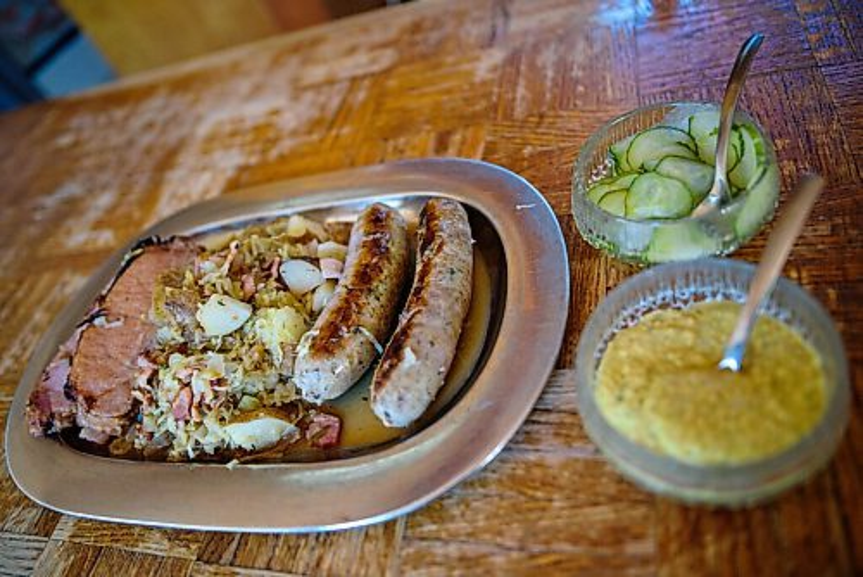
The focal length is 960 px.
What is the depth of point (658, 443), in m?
0.403
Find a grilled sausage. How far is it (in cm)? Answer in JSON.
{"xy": [427, 317], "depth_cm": 49.3}
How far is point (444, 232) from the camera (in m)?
0.535
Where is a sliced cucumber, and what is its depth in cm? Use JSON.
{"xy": [758, 202], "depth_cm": 47.0}
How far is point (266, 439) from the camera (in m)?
0.527
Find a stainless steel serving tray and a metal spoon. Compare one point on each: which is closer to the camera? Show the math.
Stainless steel serving tray: pixel (347, 475), depth ≈ 48.0 cm
Metal spoon: pixel (770, 266), depth ≈ 42.1 cm
Compare the depths: 42.1 < 48.0
Answer: metal spoon
